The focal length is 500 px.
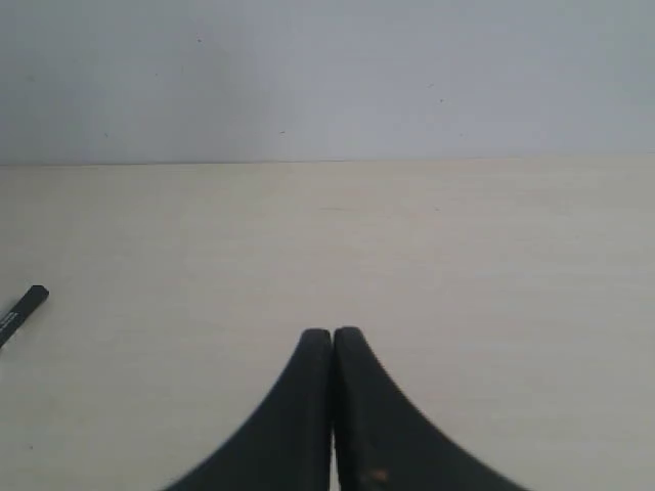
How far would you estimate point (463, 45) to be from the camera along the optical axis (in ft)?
1.90

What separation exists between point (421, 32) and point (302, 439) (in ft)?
1.87

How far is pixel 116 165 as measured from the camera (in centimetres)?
66.4

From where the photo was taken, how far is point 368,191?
57.7 centimetres

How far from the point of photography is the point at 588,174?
1.929 ft

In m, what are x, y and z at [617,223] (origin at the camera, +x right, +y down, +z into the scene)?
(0.285, -0.002, 0.498)

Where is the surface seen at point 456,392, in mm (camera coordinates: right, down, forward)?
(85, 109, 330)

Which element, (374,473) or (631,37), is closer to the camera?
(374,473)

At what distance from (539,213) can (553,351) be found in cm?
20.0

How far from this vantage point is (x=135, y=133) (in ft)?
2.11

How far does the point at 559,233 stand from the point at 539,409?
0.22 meters

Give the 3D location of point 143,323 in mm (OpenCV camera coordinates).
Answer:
(-143, 77, 398)

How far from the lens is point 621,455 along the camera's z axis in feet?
0.94

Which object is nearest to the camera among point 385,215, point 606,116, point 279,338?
point 279,338

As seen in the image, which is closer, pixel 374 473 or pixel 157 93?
pixel 374 473

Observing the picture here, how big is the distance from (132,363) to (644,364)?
13.92 inches

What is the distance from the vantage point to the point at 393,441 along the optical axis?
7.2 cm

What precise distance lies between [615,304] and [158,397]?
1.138 ft

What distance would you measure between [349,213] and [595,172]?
297mm

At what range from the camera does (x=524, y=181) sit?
1.904ft

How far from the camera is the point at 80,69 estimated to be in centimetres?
60.8

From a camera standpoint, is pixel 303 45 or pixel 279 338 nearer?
pixel 279 338

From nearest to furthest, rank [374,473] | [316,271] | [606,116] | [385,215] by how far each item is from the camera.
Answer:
[374,473]
[316,271]
[385,215]
[606,116]
